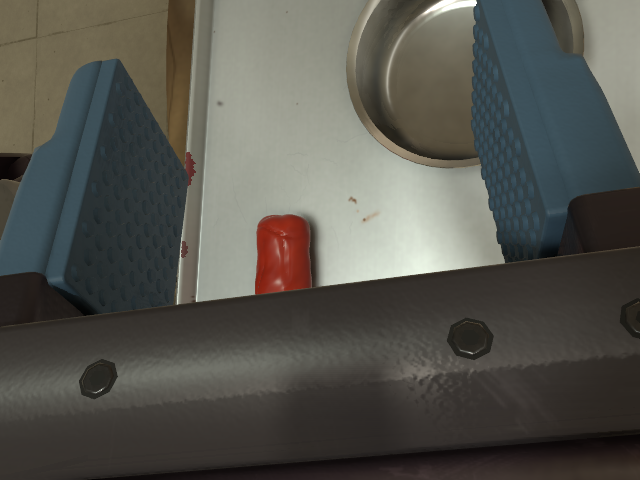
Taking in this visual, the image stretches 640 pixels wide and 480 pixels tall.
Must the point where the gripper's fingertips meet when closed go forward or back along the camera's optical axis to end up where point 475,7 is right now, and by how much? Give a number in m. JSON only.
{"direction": "back", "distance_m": 0.020}

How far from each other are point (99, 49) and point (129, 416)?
5.089 ft

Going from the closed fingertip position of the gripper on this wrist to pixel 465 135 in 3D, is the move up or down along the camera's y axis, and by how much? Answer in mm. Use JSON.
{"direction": "up", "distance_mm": 34}

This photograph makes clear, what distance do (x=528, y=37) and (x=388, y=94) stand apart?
0.958 ft

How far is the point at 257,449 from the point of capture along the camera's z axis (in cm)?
6.1

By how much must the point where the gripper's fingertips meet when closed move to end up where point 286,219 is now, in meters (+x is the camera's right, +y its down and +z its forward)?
(-0.019, 0.018, 0.245)

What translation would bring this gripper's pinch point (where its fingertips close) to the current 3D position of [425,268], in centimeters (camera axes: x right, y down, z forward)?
(6.8, 4.9, 23.8)

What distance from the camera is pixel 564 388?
0.058 m

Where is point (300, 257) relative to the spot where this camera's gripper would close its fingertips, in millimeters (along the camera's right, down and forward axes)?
(-10, 42, 242)

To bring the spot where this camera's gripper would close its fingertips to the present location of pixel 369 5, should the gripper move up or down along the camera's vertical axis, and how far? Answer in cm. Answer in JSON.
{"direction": "up", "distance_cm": 11.0}

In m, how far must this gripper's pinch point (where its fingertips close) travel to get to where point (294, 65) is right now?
0.296

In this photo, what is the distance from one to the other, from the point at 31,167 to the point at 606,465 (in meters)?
0.097

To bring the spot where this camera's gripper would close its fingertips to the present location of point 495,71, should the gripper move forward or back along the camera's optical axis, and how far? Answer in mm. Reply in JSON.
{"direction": "back", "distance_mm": 30}

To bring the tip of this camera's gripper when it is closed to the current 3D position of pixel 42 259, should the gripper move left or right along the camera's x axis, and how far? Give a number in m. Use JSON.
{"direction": "left", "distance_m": 0.040}

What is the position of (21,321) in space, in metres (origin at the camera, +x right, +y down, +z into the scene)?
(-0.042, 0.012, 0.083)

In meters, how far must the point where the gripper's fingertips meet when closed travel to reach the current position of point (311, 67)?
0.291

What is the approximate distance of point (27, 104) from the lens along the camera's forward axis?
1.504 m

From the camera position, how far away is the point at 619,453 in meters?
0.055

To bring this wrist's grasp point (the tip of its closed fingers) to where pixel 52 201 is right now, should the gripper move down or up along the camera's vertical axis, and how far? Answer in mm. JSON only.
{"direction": "down", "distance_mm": 25}

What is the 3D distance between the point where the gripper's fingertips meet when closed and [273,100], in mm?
294
